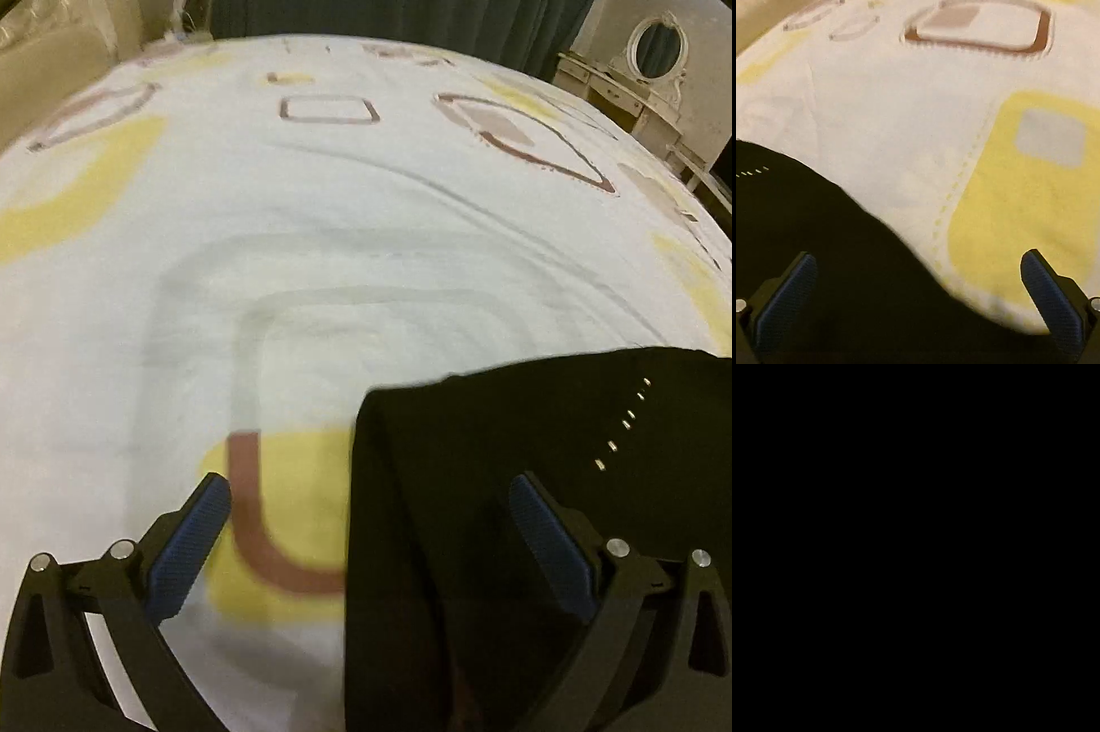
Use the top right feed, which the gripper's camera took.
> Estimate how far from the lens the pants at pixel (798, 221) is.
19.3 cm
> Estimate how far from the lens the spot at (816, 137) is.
26.6 cm
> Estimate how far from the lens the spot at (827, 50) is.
41.3 cm
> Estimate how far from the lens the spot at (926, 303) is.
14.2 cm
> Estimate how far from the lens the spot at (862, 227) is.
18.3 cm
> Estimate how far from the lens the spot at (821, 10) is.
68.6 cm
